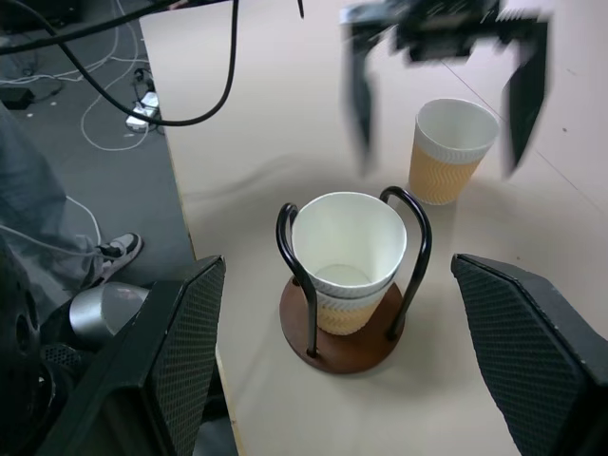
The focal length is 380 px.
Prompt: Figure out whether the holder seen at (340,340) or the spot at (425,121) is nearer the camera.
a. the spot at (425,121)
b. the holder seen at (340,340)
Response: b

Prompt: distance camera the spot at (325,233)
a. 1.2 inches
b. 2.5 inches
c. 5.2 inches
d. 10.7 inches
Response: d

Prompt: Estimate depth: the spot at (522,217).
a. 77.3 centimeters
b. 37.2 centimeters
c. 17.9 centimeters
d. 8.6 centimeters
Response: b

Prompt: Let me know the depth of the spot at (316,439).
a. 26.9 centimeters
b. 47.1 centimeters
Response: a

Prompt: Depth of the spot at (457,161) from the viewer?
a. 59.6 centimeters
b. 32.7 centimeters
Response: b

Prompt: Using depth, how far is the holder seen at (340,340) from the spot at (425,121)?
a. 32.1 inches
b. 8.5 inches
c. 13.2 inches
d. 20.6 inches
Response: b

